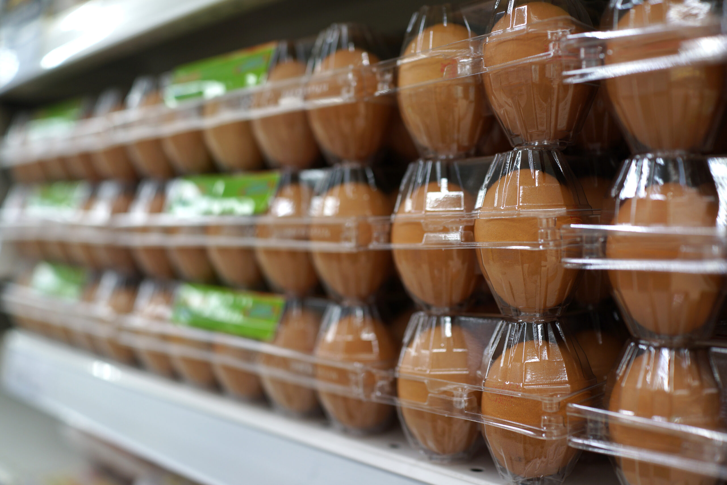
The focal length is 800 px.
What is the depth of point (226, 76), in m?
0.528
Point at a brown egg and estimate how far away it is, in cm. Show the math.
Location: (666, 288)
Endpoints: (664, 334), (666, 183)
Size in the image = sqrt((666 - 664)^2 + (334 - 183)^2) = 151 px
Physical size ≈ 6.4 cm
Distance from the camera = focal length * physical size / size in the image = 800 * 6.4 / 151 = 33.9 cm
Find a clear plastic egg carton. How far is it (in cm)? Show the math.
Location: (237, 352)
Endpoints: (126, 317), (392, 378)
Size in the image = sqrt((392 - 126)^2 + (378 - 317)^2) = 273 px
Physical size ≈ 18.0 cm
Distance from the camera = focal length * physical size / size in the image = 800 * 18.0 / 273 = 52.7 cm
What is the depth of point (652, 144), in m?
0.346
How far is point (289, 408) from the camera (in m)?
0.494
